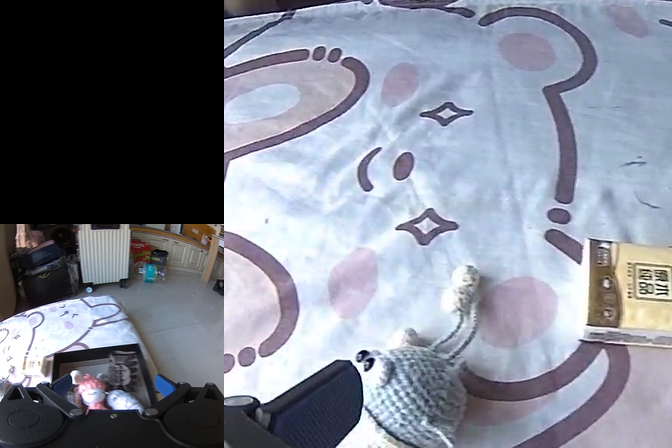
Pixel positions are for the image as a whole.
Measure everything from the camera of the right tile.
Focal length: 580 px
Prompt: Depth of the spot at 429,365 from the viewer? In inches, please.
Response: ~10.2 inches

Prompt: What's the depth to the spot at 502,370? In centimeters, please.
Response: ~29.6 centimeters

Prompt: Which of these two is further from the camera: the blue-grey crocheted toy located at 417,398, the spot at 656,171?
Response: the spot at 656,171

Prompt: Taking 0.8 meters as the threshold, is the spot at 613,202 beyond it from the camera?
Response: no

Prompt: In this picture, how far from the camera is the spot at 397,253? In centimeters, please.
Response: ~34.1 centimeters

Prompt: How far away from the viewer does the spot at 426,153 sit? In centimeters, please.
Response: ~38.9 centimeters

